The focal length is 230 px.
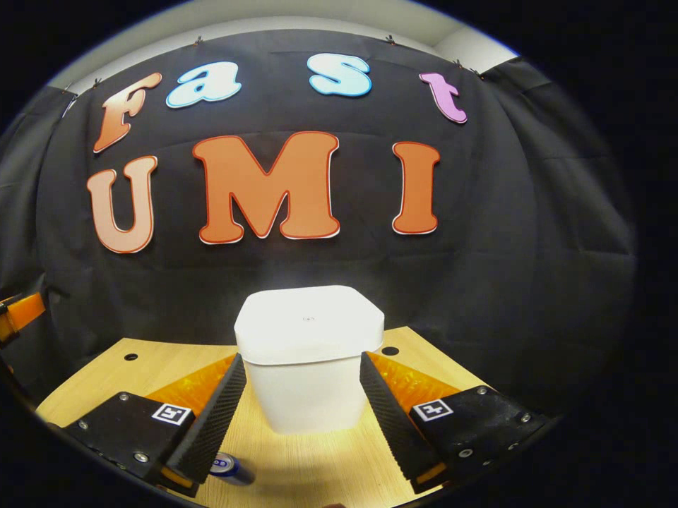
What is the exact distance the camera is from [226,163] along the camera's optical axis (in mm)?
427

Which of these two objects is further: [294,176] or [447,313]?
[447,313]

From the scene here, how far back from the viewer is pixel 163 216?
0.425 meters

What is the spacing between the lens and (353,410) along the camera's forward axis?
0.262 metres

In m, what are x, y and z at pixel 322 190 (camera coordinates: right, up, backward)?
(-0.035, 0.169, -0.509)

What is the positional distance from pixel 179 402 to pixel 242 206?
0.479 metres

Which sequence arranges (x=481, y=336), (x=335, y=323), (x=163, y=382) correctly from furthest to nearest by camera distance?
(x=481, y=336) → (x=163, y=382) → (x=335, y=323)

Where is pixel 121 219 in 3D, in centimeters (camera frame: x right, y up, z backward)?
(-57.3, 11.7, -38.6)

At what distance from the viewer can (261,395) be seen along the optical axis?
22.6cm

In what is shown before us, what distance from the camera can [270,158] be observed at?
0.454m

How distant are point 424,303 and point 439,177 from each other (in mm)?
453

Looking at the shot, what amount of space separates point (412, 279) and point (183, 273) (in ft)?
2.132

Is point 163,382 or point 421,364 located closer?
point 163,382

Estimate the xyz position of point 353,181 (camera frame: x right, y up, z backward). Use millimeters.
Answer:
(40, 198, -524)

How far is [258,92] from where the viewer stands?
1.288 feet

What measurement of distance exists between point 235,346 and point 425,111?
3.292 feet

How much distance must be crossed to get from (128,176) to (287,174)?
435 millimetres

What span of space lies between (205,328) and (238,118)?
654 mm

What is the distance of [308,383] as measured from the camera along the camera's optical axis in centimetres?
23.2

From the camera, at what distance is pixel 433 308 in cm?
72.4

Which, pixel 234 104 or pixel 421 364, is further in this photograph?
pixel 421 364

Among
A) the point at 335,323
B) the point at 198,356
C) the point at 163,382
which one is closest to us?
the point at 335,323

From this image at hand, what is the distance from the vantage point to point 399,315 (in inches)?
27.54
